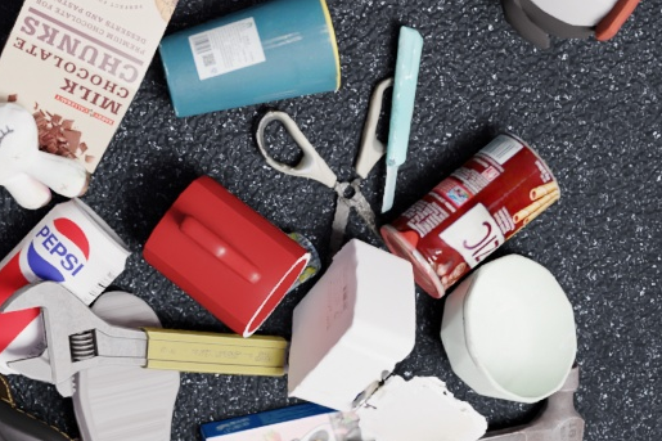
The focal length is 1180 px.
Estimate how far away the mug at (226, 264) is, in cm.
86.5
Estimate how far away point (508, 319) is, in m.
0.915
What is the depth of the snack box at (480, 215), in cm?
91.5
